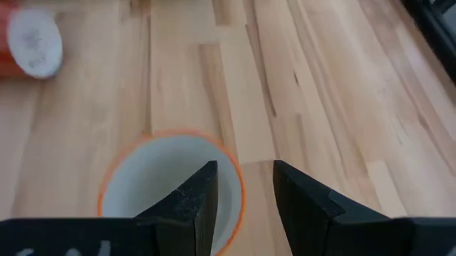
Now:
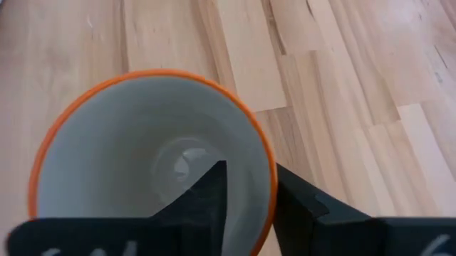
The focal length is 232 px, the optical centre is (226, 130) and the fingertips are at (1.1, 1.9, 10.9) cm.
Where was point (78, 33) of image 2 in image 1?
[114, 90]
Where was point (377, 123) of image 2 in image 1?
[349, 175]
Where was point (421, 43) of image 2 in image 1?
[385, 110]
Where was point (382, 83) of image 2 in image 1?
[354, 142]
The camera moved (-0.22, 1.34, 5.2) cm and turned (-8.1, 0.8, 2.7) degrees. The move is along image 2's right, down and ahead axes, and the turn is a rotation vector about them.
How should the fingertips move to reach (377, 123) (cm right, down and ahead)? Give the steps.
In image 1: (349, 175)
Lens distortion: small
With the camera's turn undone = (349, 175) rotated by (8.1, -0.8, -2.7) degrees = (344, 136)
Disparity in x = 344 - 377 = -33 px
Pixels from centre = 344 - 226 = 118 px
Depth = (focal length × move right - pixels from centre × move ahead) / disparity = (232 × (-0.22) - 118 × 5.2) / (-33) = (-51.04 - 613.6) / (-33) = -664.64 / (-33) = 20.1 cm
Right of the camera ≈ 13.2 cm
Down from the camera ≈ -0.6 cm
From the fingertips = (right, down, depth) - fingertips = (13.2, -0.6, 20.1) - (1.1, 1.9, 10.9) = (12.1, -2.5, 9.2) cm
Would closing now pinch that exact spot? no
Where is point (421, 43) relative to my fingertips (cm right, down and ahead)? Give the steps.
In image 1: (385, 110)
Lens distortion: small
With the camera's turn undone = (385, 110) rotated by (8.1, -0.8, -2.7) degrees = (382, 69)
Disparity in x = 382 - 421 = -39 px
Pixels from centre = 382 - 226 = 156 px
Depth = (focal length × move right - pixels from centre × move ahead) / disparity = (232 × (-0.22) - 156 × 5.2) / (-39) = (-51.04 - 811.2) / (-39) = -862.24 / (-39) = 22.1 cm
Right of the camera ≈ 18.8 cm
Down from the camera ≈ -8.5 cm
From the fingertips = (right, down, depth) - fingertips = (18.8, -8.5, 22.1) - (1.1, 1.9, 10.9) = (17.7, -10.4, 11.2) cm
Would closing now pinch that exact spot? no
